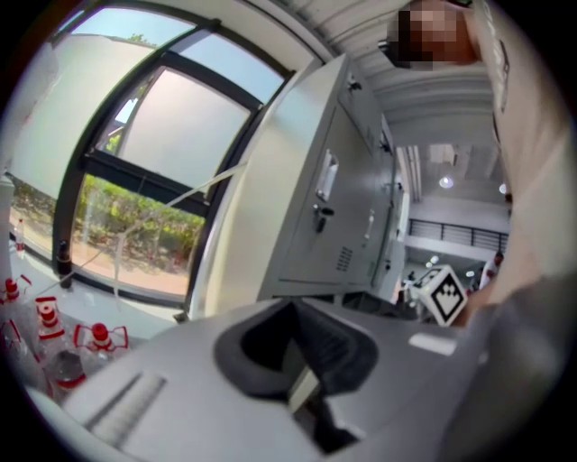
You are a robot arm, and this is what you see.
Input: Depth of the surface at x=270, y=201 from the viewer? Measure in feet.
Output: Relative to the camera, the surface at x=270, y=201 sits at a depth of 0.9ft.
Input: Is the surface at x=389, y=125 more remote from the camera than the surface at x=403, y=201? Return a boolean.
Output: False
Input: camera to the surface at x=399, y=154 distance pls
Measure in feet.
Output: From the lens, the surface at x=399, y=154 is about 11.1ft away.
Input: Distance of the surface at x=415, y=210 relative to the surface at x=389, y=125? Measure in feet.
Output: The real-world distance between the surface at x=389, y=125 and the surface at x=415, y=210 is approximately 18.8ft.
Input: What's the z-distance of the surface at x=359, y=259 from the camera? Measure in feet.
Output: Along the camera's viewing axis, the surface at x=359, y=259 is 1.4ft out.
